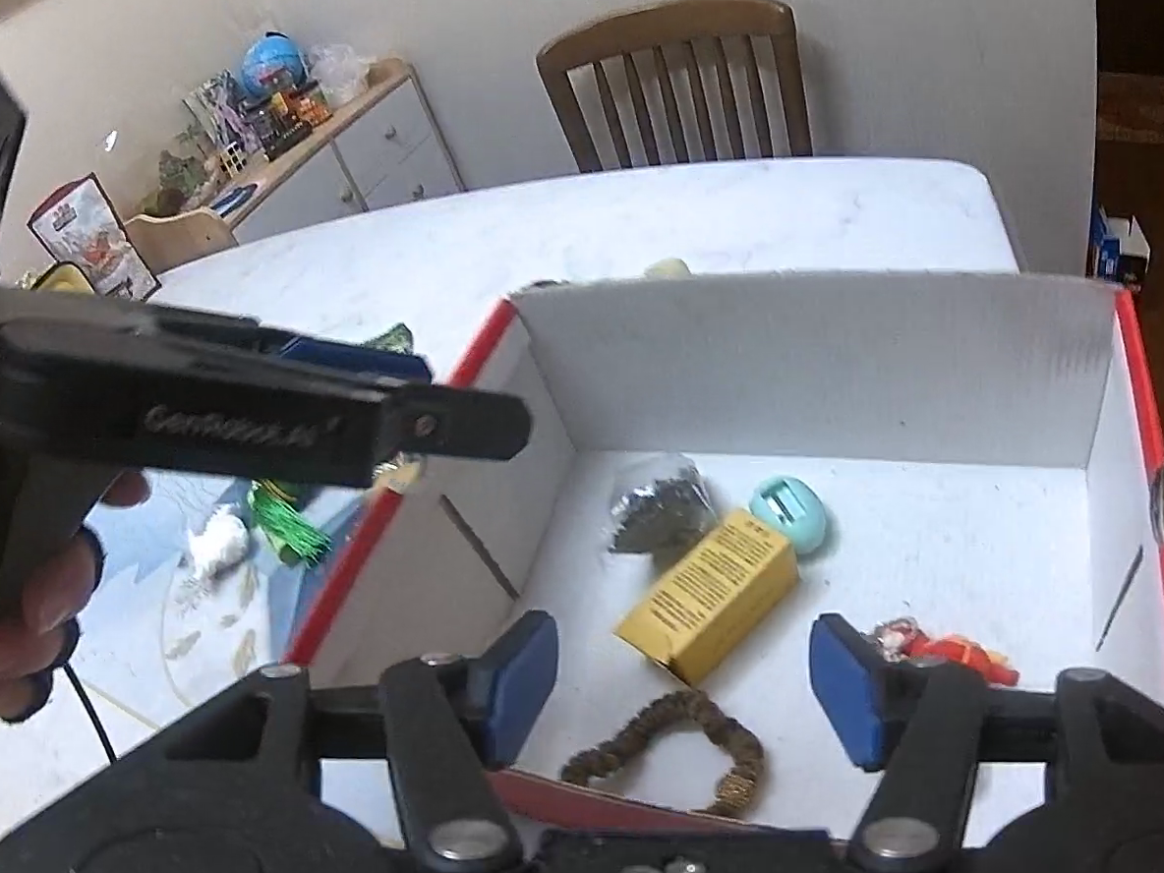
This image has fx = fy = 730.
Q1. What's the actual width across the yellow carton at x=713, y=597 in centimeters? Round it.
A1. 4 cm

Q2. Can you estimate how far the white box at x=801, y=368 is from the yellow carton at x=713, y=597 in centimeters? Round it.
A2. 11 cm

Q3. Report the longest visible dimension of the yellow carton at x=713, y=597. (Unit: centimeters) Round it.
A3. 7 cm

